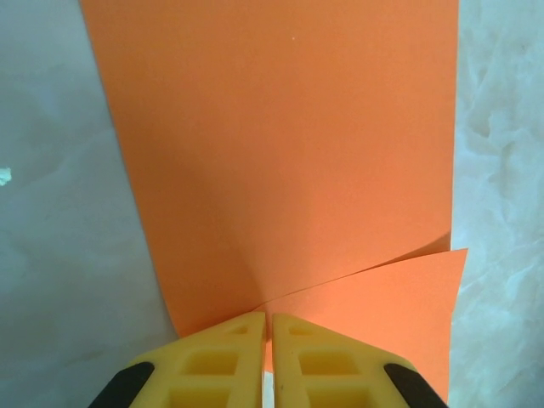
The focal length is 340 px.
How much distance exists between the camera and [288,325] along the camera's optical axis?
8.2 cm

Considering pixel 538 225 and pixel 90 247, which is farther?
pixel 538 225

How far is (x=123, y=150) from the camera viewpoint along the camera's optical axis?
70mm

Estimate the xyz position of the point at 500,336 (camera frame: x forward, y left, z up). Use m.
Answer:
(0.161, -0.114, -0.063)

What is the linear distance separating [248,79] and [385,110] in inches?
1.76

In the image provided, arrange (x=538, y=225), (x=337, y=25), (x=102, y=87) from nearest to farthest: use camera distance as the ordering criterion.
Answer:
(x=102, y=87) < (x=337, y=25) < (x=538, y=225)

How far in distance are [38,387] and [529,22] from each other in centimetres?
18.7

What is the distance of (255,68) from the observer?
0.079 m

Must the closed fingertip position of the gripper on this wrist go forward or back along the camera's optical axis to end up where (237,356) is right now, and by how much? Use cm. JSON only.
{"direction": "back", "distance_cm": 2.5}

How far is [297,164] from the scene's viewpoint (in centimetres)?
9.0

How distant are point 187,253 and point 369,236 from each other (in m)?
0.058

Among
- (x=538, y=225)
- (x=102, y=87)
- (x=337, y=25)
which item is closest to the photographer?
(x=102, y=87)

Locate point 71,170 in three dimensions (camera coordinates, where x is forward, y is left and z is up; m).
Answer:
(0.067, 0.039, 0.007)

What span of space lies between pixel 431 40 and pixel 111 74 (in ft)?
0.303

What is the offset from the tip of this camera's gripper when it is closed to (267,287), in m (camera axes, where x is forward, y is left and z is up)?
(0.000, 0.001, 0.012)

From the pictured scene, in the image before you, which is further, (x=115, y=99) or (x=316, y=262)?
(x=316, y=262)

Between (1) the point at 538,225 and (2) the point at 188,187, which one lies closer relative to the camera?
(2) the point at 188,187

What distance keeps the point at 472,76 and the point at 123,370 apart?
13.3 cm

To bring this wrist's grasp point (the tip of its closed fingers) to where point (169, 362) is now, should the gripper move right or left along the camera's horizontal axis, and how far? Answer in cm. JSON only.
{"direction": "left", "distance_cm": 2.0}

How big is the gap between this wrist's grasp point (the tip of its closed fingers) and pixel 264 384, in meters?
0.021

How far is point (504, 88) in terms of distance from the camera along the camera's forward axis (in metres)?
0.123

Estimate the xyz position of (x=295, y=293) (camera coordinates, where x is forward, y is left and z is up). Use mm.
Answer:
(99, -9, -26)

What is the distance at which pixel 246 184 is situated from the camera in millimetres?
85

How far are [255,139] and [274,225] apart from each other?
0.077ft

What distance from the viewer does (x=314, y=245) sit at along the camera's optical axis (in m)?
0.098

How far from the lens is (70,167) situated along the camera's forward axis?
0.218 ft

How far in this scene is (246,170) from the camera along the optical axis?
8.4cm
